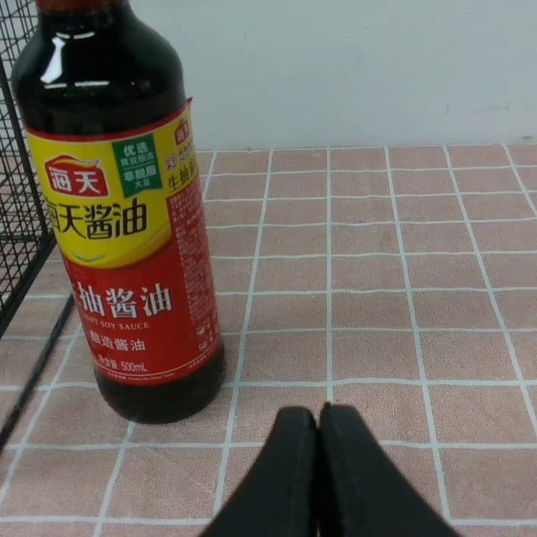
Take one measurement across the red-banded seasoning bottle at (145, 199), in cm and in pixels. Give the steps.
Real span ≈ 6.1 cm
Endpoints: (52, 224), (199, 185)
Span in the image = sqrt((199 - 52)^2 + (224 - 185)^2) = 152 px
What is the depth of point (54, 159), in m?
0.248
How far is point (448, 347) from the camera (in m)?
0.376
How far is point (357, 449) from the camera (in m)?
0.096
